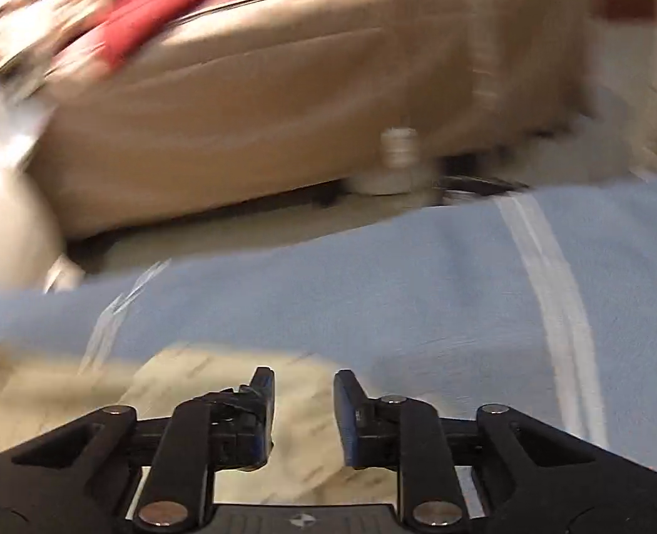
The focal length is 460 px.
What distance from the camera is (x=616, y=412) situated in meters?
0.208

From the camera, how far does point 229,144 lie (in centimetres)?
107.9

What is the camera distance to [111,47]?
859 mm

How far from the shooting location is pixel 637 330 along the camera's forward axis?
229mm

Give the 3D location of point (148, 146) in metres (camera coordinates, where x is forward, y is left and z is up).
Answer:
(1.056, 0.441, 0.299)

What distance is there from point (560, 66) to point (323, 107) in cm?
64.0

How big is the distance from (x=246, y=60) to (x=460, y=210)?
2.491ft

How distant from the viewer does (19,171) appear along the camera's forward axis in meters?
0.939

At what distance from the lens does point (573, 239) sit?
27.9cm

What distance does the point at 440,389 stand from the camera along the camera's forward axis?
0.811 feet

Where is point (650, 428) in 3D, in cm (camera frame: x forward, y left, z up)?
(19.5, -17.5, -8.7)

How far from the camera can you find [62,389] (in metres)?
0.305

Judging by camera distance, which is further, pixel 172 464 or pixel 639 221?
pixel 639 221

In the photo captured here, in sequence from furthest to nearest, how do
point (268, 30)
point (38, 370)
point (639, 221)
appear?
point (268, 30) → point (38, 370) → point (639, 221)

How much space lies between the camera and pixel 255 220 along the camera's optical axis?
1262 millimetres

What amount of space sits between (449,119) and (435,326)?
0.931 meters

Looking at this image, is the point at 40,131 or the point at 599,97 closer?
the point at 40,131

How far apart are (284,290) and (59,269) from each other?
3.046 ft

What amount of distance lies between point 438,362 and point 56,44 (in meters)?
1.091

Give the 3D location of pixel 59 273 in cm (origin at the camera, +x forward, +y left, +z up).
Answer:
(99.6, 65.3, -1.6)

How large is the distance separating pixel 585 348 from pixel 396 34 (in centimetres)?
84.5

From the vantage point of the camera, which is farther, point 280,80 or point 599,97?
point 599,97

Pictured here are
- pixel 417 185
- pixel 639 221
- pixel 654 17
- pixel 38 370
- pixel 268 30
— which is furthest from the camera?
pixel 654 17
